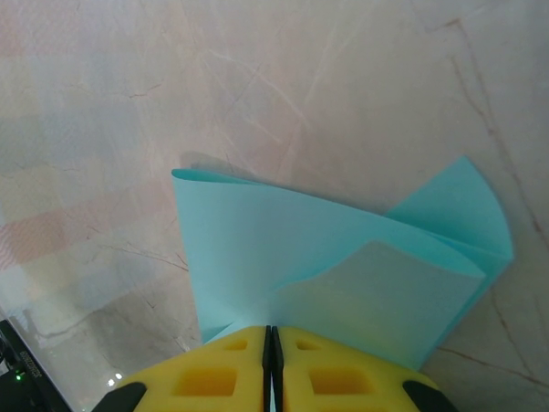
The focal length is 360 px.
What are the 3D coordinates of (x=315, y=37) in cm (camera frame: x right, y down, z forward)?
(0.7, -2.8, 6.1)

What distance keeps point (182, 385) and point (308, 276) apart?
0.03 m

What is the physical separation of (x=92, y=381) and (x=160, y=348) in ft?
0.46

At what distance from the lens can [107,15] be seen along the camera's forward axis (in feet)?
0.32

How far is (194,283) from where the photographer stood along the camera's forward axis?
10.9cm

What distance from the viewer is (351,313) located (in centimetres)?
7.3

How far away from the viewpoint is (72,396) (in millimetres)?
309

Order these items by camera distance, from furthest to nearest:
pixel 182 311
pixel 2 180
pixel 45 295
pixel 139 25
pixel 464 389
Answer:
1. pixel 45 295
2. pixel 2 180
3. pixel 182 311
4. pixel 139 25
5. pixel 464 389

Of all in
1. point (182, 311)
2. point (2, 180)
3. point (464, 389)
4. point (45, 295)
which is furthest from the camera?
point (45, 295)

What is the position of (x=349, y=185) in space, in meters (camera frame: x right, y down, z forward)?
(0.014, -0.004, 0.066)

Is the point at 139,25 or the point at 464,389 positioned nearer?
the point at 464,389

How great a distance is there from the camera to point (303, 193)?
7.3 centimetres

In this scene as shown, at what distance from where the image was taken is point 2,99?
178 mm

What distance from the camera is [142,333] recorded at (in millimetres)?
154

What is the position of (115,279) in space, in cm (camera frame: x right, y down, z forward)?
(-7.0, 3.2, 15.5)

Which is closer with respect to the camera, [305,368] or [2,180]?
[305,368]

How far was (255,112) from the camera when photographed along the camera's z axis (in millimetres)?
74

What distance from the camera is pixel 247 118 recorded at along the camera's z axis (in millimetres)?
76

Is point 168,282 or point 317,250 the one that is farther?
point 168,282

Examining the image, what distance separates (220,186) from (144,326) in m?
0.09

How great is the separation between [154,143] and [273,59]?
5.0 centimetres

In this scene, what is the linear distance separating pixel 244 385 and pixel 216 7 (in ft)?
0.24

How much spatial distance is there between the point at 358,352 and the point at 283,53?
0.06 meters
